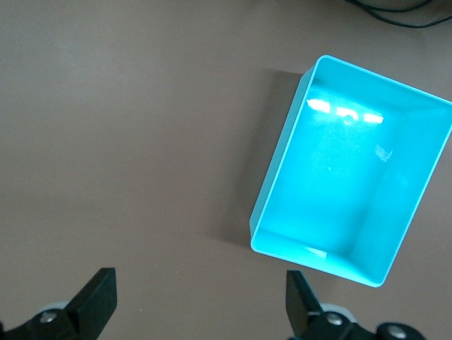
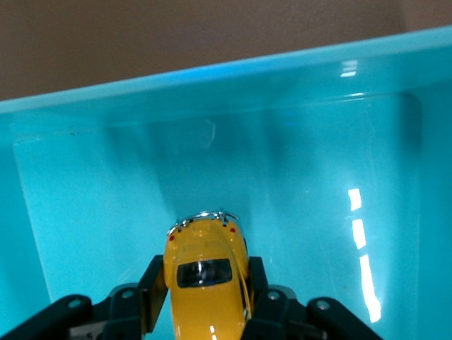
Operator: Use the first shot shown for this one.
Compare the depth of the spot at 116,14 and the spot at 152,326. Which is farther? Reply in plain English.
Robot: The more distant is the spot at 152,326.
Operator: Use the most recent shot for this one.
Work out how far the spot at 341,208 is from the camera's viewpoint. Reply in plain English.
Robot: Maybe 17.5 cm.
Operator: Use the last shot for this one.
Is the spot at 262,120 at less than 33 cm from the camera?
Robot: yes
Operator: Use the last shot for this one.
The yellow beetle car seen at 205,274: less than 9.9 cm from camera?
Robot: no
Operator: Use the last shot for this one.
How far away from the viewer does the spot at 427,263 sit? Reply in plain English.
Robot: Depth: 15.7 cm.
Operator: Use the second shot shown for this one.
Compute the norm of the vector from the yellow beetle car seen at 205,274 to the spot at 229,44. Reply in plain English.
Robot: Best guess: 13.3 cm.
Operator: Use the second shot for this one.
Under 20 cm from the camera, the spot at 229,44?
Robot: yes
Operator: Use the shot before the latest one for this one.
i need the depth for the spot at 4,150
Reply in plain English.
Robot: About 51.7 cm from the camera.
